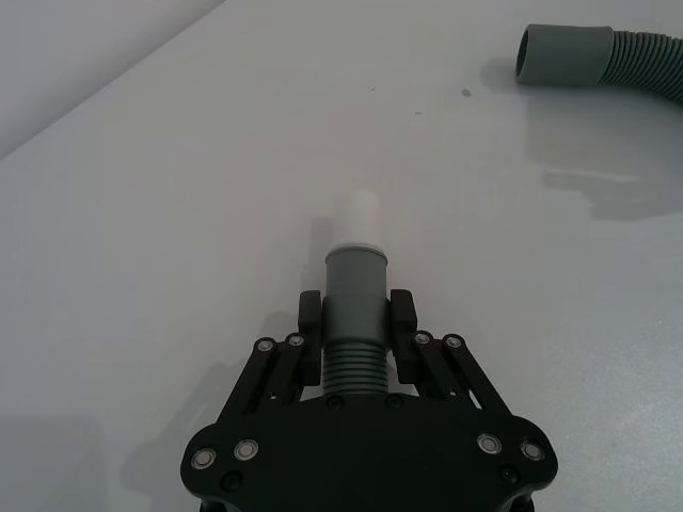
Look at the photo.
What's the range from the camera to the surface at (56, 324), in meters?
~0.164 meters.

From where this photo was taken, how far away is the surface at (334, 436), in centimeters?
~9.8 centimeters.

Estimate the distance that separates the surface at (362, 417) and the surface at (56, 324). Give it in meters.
~0.133 meters.

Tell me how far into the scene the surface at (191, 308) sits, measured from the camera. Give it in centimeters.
~17.0 centimeters.

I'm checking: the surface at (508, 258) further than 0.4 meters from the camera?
No.

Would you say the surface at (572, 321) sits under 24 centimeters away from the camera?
Yes.

